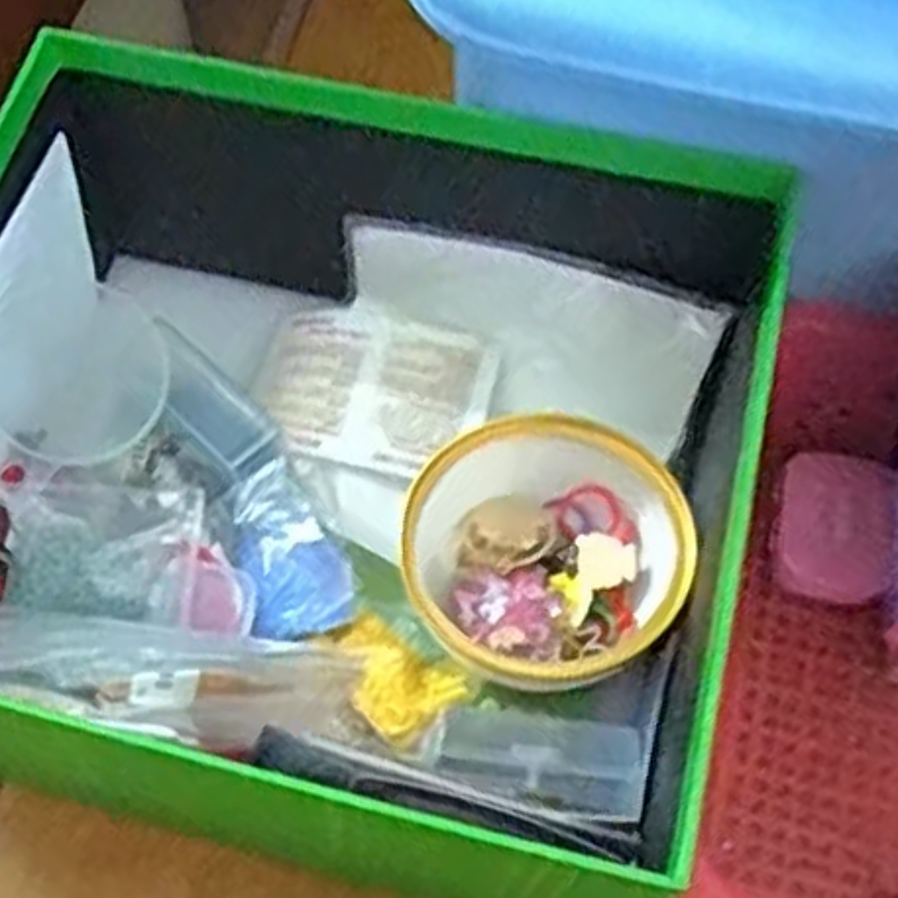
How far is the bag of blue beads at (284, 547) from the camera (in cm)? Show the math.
Edge pixels: (267, 461), (315, 636)
Physical size ≈ 6.7 cm
Apparent size = √((315 - 267)² + (636 - 461)²) = 181 px
Focal length ≈ 1240 px
Depth = focal length × physical size / apparent size = 1240 × 6.7 / 181 = 45.9 cm
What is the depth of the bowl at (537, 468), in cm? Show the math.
Edge pixels: (398, 552), (697, 552)
Physical size ≈ 10.7 cm
Apparent size = 697 - 398 = 299 px
Depth = focal length × physical size / apparent size = 1240 × 10.7 / 299 = 44.4 cm
